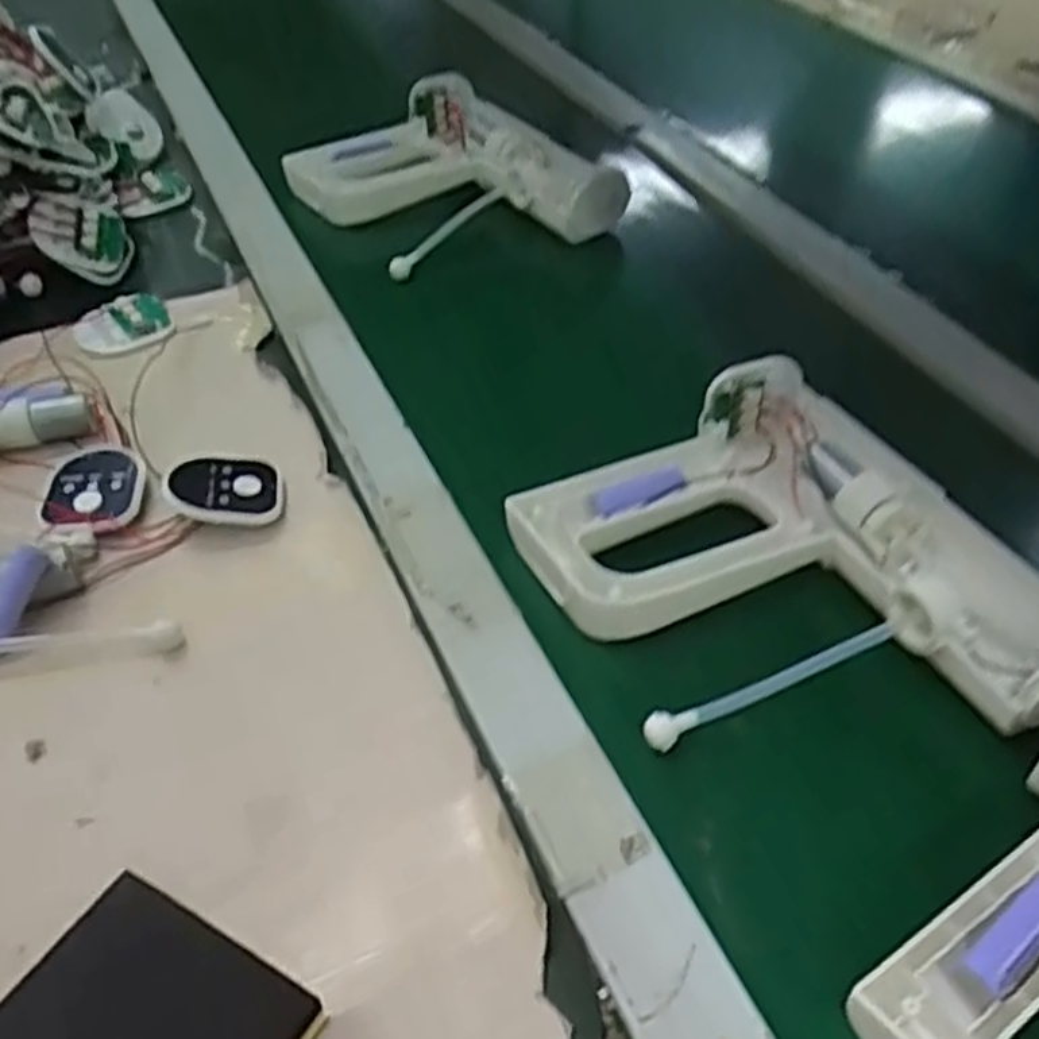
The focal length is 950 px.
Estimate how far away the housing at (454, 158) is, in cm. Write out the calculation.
Opposite edges: (282, 160), (630, 195)
True span ≈ 26.9 cm
Apparent span = √((630 - 282)² + (195 - 160)²) = 350 px
Depth = focal length · true span / apparent span = 950 · 26.9 / 350 = 73.0 cm
